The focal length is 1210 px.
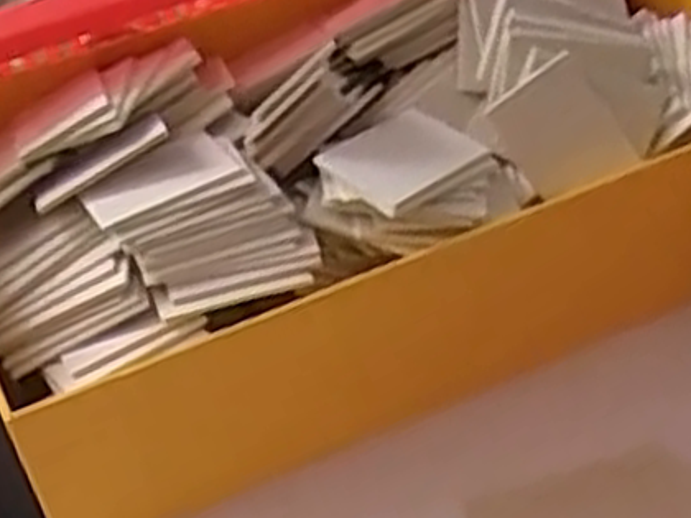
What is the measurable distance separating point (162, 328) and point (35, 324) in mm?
46

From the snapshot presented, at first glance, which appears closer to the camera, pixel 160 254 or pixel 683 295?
pixel 160 254

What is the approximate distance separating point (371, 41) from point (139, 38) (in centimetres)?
9.1

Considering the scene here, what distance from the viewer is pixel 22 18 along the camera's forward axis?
439 millimetres

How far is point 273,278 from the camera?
0.414 metres

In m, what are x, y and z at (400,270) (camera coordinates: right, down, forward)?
(0.019, 0.004, 0.412)

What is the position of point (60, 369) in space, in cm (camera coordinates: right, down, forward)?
(-9.7, 3.7, 40.6)

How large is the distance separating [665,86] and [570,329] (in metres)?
0.107

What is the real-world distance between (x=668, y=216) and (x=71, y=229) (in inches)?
8.88

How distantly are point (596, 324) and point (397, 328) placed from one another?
0.412ft

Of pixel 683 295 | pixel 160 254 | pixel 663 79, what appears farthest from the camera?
pixel 683 295

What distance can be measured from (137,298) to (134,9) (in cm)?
11.4

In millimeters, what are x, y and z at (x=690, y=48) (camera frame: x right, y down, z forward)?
(132, -80, 474)

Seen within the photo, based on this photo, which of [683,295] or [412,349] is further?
[683,295]

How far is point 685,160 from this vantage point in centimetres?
45.1

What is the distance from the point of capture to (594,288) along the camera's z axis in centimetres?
49.0

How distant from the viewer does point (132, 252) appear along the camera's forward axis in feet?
1.355

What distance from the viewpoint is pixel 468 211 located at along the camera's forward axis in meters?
0.428

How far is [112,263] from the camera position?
1.367 feet

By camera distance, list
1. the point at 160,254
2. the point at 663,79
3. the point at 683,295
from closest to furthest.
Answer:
the point at 160,254 < the point at 663,79 < the point at 683,295

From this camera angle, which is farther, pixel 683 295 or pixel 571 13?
pixel 683 295

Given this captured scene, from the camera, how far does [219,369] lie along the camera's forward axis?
1.327 ft

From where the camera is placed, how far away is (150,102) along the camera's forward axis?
45.0 centimetres
